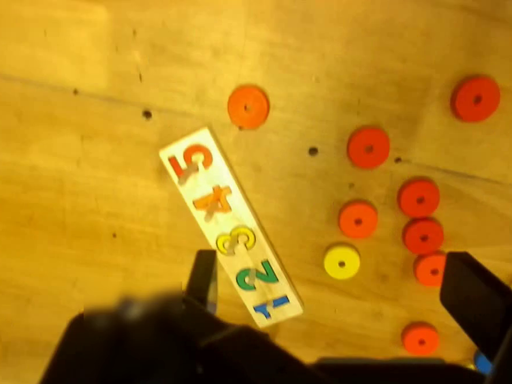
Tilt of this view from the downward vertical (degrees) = 21
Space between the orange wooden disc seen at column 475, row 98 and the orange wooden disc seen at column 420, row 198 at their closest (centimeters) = 6
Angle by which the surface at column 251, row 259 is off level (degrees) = 1
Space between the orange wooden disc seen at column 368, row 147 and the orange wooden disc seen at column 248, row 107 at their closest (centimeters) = 8
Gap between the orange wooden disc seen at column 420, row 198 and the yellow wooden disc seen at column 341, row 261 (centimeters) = 6
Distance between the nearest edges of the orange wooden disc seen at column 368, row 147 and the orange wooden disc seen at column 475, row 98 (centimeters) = 6
